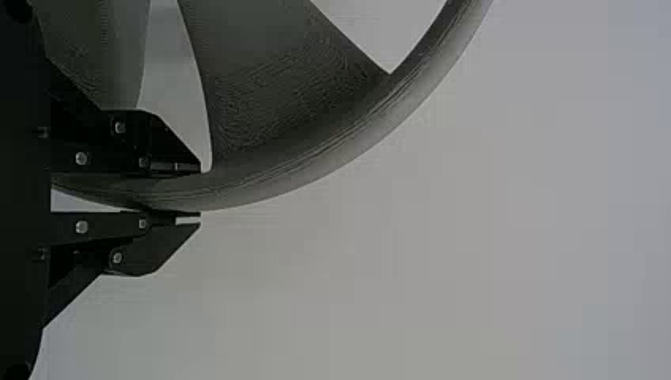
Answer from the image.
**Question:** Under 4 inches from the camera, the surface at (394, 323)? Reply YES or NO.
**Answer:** NO

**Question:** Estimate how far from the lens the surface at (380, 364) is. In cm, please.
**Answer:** 26.1 centimeters

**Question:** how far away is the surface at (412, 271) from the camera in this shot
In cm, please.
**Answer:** 26.4 centimeters

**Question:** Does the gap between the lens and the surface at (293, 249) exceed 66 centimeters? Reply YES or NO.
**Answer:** NO

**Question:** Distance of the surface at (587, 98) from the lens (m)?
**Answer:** 0.270 meters

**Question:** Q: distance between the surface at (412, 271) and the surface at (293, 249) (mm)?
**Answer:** 93 millimeters

